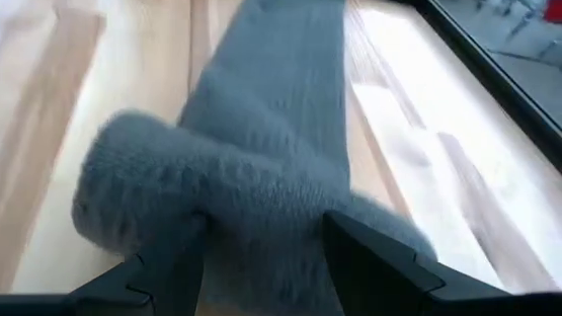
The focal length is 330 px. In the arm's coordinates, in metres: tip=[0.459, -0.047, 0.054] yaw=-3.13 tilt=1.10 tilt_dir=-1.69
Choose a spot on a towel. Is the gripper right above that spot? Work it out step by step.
Towel: at (248, 220)
Spot straight below the gripper: (269, 226)
Gap right in the image ≈ -0.008 m
Gap up in the image ≈ 0.000 m
Image right, in the arm's axes = (cos(yaw), sin(yaw)) = (cos(-3.13), sin(-3.13)) = (-1.000, -0.012)
Image up, in the arm's axes = (-sin(yaw), cos(yaw)) = (0.012, -1.000)
Move = gap right · image right + gap up · image up = -0.008 · (-1.000, -0.012) + 0.000 · (0.012, -1.000) = (0.008, 0.000) m
New position = tip + move = (0.459, -0.047) + (0.008, 0.000) = (0.467, -0.047) m
Length of the move = √(0.008² + 0.000²) = 0.008 m
Lined up (within 0.02 m)? 0.008 < 0.02, so yes
